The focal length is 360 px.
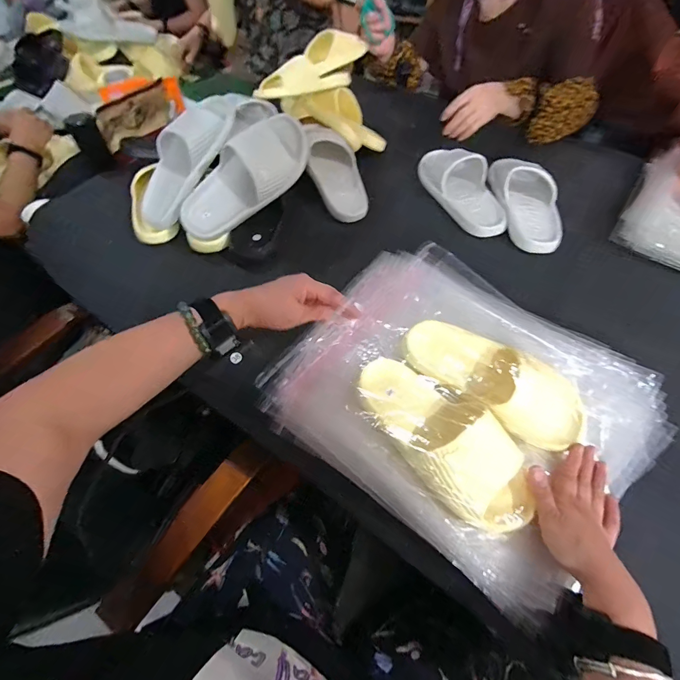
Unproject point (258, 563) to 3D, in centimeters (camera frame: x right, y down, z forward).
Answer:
(-12.1, 33.2, 52.9)

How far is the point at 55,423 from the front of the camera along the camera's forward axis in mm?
305

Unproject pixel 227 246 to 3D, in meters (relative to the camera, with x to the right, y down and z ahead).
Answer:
(-0.214, -0.178, 0.676)

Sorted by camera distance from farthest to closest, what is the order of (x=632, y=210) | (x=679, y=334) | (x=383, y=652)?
(x=679, y=334), (x=632, y=210), (x=383, y=652)

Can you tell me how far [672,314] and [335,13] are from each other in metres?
1.332

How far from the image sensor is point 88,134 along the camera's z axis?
2.635ft

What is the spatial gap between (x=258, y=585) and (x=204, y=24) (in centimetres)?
178.8

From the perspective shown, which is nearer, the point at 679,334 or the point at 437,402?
the point at 437,402

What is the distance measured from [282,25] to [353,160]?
88.5 cm

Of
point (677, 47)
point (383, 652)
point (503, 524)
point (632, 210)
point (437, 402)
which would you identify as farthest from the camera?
point (677, 47)

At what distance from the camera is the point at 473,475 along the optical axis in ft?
1.306

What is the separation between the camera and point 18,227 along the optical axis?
873mm

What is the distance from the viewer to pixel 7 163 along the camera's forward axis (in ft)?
2.953

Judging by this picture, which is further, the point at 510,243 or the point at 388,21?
the point at 388,21

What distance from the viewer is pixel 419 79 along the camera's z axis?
103.1 cm

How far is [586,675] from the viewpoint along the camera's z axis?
296 mm

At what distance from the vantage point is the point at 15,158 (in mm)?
901

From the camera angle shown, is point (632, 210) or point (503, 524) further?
point (632, 210)

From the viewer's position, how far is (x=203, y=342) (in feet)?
1.280

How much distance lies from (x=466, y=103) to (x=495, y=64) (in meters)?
0.311

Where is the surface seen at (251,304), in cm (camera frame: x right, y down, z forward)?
(-10.4, -4.2, 41.6)

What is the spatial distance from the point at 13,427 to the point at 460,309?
1.716 ft

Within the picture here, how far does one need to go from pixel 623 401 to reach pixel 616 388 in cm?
1.7
